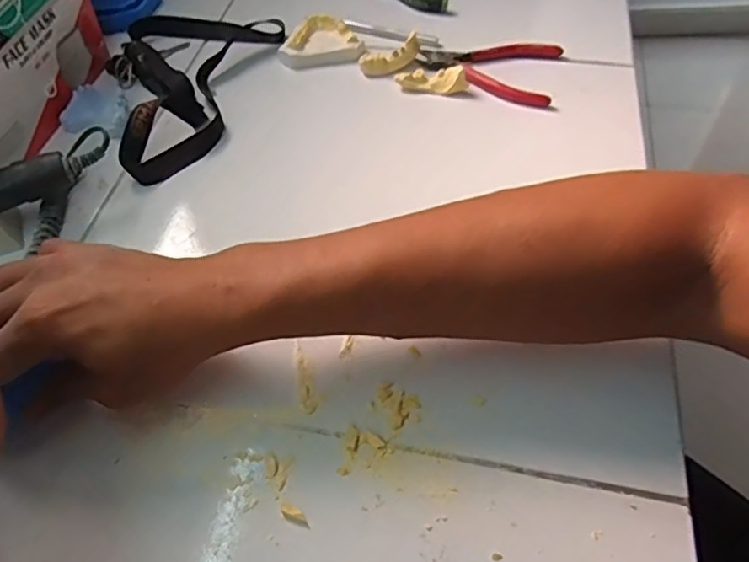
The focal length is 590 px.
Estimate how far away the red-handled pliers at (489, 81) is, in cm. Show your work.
Edge pixels: (418, 61), (563, 49)
Physical size parallel to the image plane ≈ 12.8 cm
Size in the image = √((563 − 418)² + (61 − 49)²) = 145 px
Distance from the camera = focal length × physical size ÷ size in the image = 590 × 12.8 ÷ 145 = 52.1 cm
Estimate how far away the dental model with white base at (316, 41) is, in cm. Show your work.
Edge pixels: (278, 53), (363, 42)
Physical size parallel to the image plane ≈ 8.1 cm
Size in the image = √((363 − 278)² + (53 − 42)²) = 86 px
Distance from the camera = focal length × physical size ÷ size in the image = 590 × 8.1 ÷ 86 = 55.6 cm
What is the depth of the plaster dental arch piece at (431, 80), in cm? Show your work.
Edge pixels: (394, 80), (466, 75)
Physical size parallel to the image plane ≈ 6.2 cm
Size in the image = √((466 − 394)² + (80 − 75)²) = 72 px
Distance from the camera = focal length × physical size ÷ size in the image = 590 × 6.2 ÷ 72 = 50.8 cm
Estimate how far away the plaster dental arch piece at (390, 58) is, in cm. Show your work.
Edge pixels: (361, 71), (420, 44)
Physical size parallel to the image plane ≈ 5.8 cm
Size in the image = √((420 − 361)² + (71 − 44)²) = 65 px
Distance from the camera = focal length × physical size ÷ size in the image = 590 × 5.8 ÷ 65 = 52.6 cm
